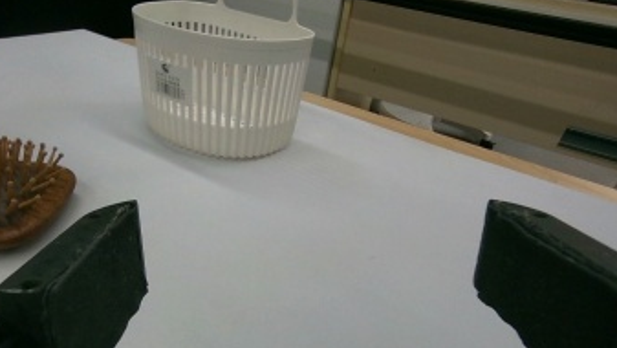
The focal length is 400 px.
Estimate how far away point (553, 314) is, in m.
0.075
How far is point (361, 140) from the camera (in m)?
0.410
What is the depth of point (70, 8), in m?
1.438
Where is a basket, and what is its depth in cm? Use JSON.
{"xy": [224, 57], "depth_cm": 28.7}
